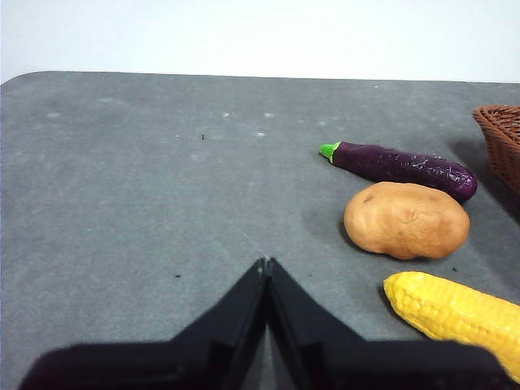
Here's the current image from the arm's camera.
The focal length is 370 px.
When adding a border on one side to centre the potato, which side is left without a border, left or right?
left

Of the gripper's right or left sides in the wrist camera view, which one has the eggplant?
right

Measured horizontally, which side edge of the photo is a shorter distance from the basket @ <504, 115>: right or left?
right

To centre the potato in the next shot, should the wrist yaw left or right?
right

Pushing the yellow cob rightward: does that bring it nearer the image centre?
no

